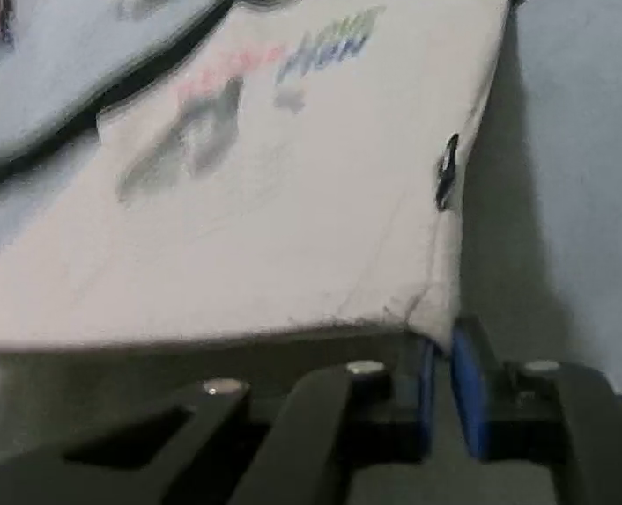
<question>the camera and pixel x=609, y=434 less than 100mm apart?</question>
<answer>yes</answer>
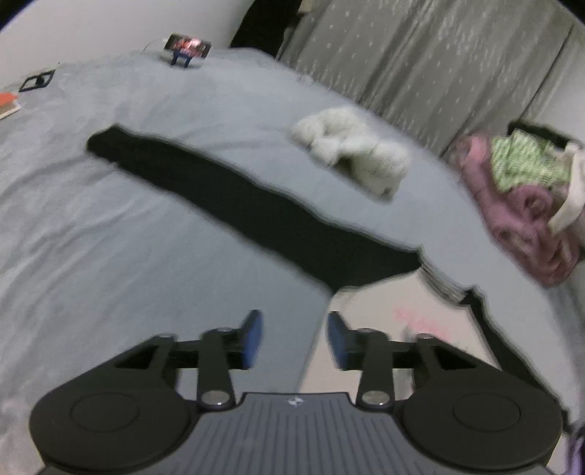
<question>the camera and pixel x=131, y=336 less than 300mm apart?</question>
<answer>yes</answer>
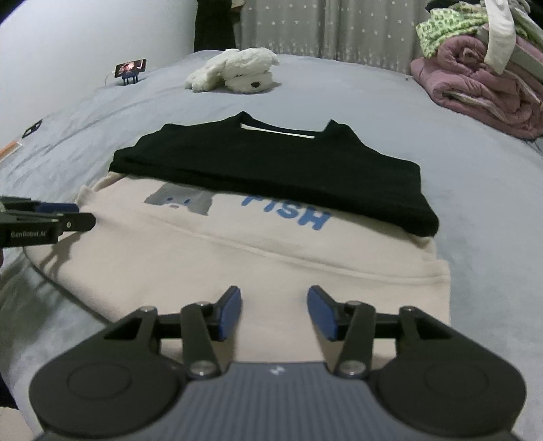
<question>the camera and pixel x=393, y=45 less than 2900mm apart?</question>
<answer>yes</answer>
